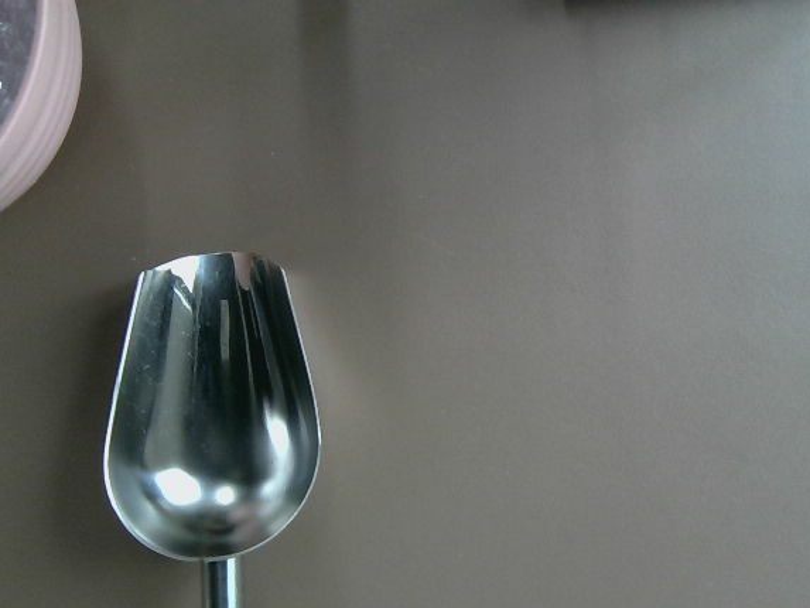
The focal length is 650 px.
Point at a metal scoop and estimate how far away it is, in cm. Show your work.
Location: (212, 424)
Edges: (105, 447), (315, 479)
Size in pixels = sqrt((315 - 105)**2 + (479 - 447)**2) = 212 px
True size ~ 9.8 cm
Depth = focal length * true size / size in pixels = 650 * 9.8 / 212 = 30.0 cm
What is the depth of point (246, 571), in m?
0.34
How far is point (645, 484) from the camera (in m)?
0.36
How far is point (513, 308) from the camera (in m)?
0.36
